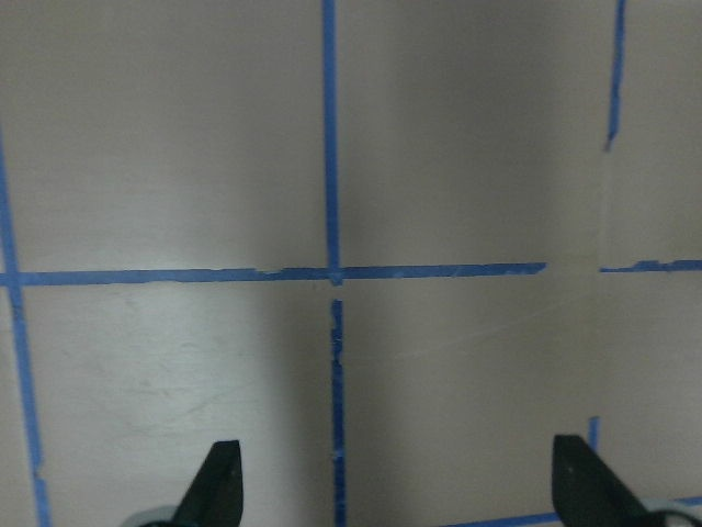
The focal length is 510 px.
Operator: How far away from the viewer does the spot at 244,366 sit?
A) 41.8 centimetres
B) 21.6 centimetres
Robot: A
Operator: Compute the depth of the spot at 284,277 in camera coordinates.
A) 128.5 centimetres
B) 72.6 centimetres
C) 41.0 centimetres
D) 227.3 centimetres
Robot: C
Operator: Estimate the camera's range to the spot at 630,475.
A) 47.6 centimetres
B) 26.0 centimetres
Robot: A
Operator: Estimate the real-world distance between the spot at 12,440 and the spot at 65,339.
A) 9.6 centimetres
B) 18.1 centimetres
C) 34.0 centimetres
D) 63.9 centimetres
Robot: A
